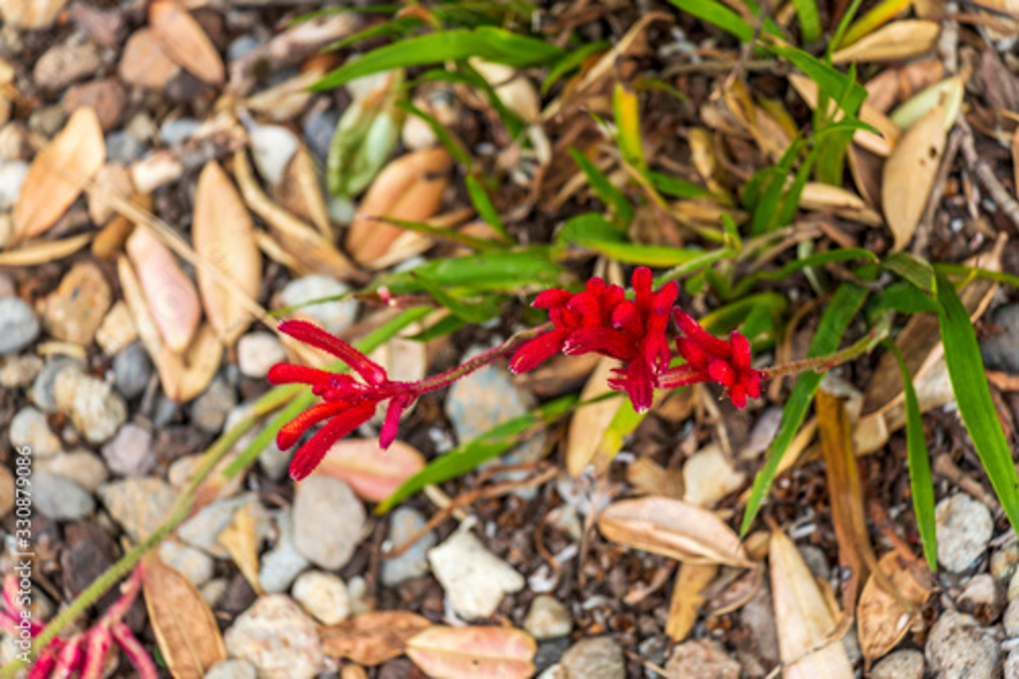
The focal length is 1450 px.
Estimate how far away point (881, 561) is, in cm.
45.7
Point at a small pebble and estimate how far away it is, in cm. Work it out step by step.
Position in the image: (471, 576)
Endpoints: (439, 545), (500, 600)
Apparent size = sqrt((500 - 439)^2 + (600 - 545)^2) = 82 px
True size ≈ 2.8 cm
Depth = focal length * true size / apparent size = 1450 * 2.8 / 82 = 49.5 cm
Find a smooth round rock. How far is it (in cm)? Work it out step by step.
Position in the image: (327, 520)
Endpoints: (320, 476), (333, 569)
Apparent size = sqrt((333 - 320)^2 + (569 - 476)^2) = 94 px
True size ≈ 3.3 cm
Depth = focal length * true size / apparent size = 1450 * 3.3 / 94 = 50.9 cm
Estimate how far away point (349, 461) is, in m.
0.510
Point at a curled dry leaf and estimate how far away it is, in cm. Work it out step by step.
Position in the image: (225, 253)
Endpoints: (212, 162), (235, 339)
Apparent size = sqrt((235 - 212)^2 + (339 - 162)^2) = 178 px
True size ≈ 6.7 cm
Depth = focal length * true size / apparent size = 1450 * 6.7 / 178 = 54.6 cm
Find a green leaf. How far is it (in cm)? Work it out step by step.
Position in the image: (447, 51)
Endpoints: (312, 86), (561, 49)
Apparent size = sqrt((561 - 312)^2 + (86 - 49)^2) = 252 px
True size ≈ 8.4 cm
Depth = focal length * true size / apparent size = 1450 * 8.4 / 252 = 48.3 cm
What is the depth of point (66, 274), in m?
0.547
